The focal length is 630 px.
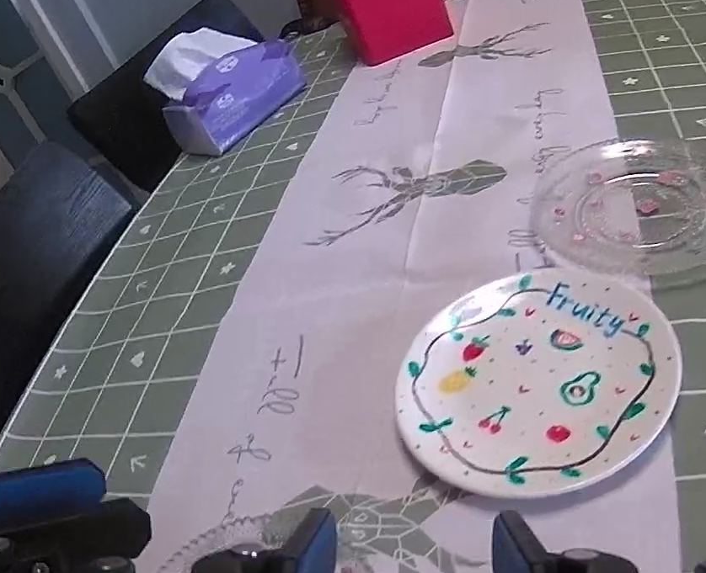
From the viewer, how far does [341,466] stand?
1.080 ft

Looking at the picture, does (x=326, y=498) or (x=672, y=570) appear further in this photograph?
(x=326, y=498)

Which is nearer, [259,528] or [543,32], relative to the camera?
[259,528]

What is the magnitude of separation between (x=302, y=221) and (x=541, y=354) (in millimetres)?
273

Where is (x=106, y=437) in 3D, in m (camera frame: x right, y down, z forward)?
(-0.183, 0.105, 0.430)

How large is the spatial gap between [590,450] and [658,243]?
0.159 metres

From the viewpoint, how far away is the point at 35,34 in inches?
50.03

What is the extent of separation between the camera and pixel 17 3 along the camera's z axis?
121.6 cm

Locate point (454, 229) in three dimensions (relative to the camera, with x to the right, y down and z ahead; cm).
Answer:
(7.1, -4.1, 44.5)

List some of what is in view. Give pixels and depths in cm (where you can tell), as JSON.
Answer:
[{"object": "fruit-painted plate", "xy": [540, 384], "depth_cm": 31.2}, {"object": "clear glass plate", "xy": [645, 207]}]

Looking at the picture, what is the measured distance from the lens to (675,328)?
309 mm

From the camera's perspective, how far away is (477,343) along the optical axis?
1.152ft

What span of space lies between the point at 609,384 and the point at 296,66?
2.006 feet

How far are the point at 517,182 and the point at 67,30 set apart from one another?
124.1cm

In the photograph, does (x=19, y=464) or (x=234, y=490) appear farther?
(x=19, y=464)

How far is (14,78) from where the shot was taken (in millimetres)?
1562

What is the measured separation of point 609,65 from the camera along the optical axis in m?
0.562

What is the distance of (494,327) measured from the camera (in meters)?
0.354
